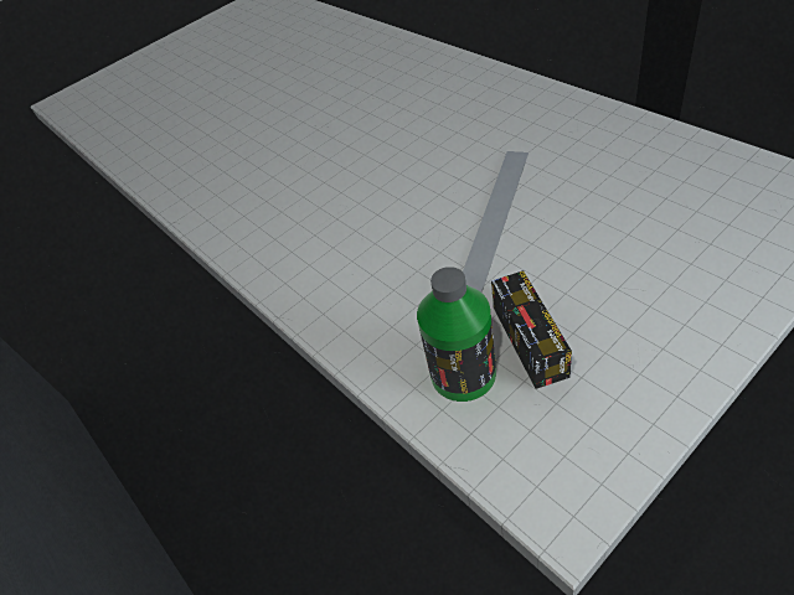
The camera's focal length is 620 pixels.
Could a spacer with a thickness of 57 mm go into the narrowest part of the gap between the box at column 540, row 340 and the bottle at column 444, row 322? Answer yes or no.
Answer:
No.
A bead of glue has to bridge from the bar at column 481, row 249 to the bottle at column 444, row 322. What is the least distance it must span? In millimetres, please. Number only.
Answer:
76
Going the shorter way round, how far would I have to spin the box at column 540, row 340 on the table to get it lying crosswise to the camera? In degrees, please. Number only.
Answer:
75
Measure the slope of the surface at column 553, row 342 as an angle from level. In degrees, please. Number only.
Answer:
0
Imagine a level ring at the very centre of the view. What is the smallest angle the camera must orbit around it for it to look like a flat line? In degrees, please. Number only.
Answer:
48
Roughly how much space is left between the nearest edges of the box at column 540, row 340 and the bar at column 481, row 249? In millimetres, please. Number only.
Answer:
26
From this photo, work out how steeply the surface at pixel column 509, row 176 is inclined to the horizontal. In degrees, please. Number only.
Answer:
0
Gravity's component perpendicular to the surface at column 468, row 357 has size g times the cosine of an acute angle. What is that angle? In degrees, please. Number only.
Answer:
90
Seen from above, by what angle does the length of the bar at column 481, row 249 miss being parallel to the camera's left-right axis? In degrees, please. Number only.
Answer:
71
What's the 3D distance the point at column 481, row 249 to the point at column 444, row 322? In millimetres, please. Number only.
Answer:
230
